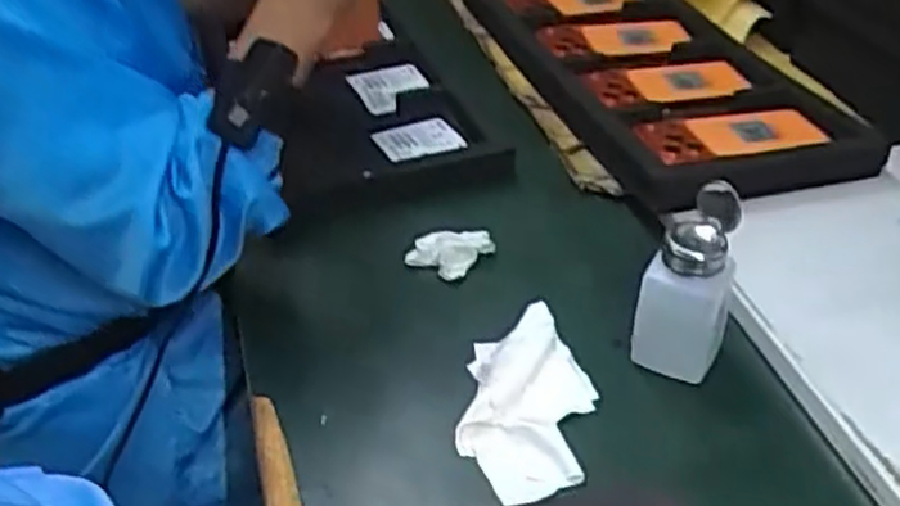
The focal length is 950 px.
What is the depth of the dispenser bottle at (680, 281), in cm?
61.5
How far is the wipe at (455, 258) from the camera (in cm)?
73.1
